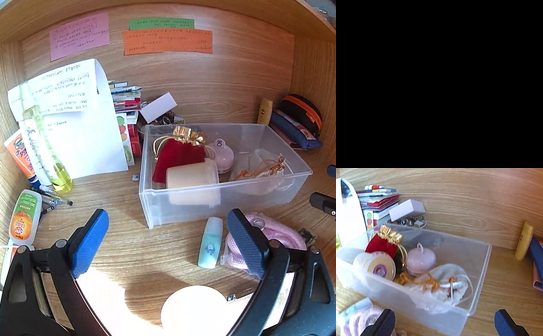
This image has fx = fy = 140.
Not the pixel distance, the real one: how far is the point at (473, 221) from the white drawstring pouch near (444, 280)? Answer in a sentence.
The 3D distance between the point at (473, 221) and the white drawstring pouch near (444, 280) comes to 240 millimeters.
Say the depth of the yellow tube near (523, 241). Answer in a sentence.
Measured from the camera, the yellow tube near (523, 241) is 316 millimeters away.
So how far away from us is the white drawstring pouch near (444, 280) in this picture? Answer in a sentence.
Looking through the camera, the white drawstring pouch near (444, 280) is about 199 millimeters away.
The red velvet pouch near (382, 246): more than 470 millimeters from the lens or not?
nope
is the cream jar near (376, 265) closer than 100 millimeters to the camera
nope
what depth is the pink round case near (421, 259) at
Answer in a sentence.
The range from the camera to the pink round case near (421, 259) is 265 millimeters.
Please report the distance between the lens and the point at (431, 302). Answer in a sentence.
Along the camera's viewing axis, the point at (431, 302) is 145 millimeters out.
